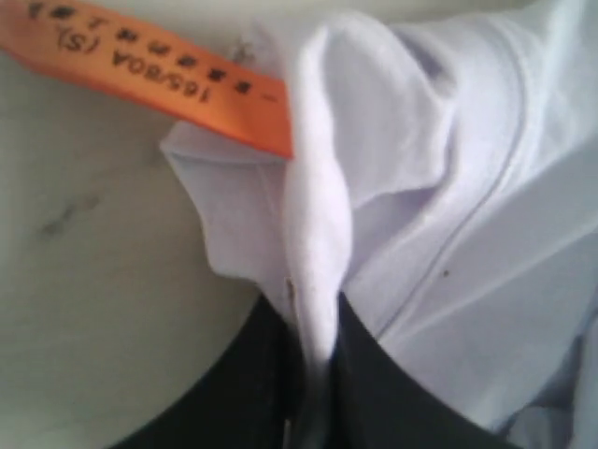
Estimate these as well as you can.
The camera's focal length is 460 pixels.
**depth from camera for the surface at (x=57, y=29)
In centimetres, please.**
approximately 8.3 cm

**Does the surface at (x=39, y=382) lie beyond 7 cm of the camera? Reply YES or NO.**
YES

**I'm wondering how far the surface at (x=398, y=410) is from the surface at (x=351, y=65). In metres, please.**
approximately 0.077 m

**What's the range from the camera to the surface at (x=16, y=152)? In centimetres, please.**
approximately 9.9 cm

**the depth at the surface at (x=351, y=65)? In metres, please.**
approximately 0.111 m

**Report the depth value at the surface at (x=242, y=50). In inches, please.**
approximately 4.2 in

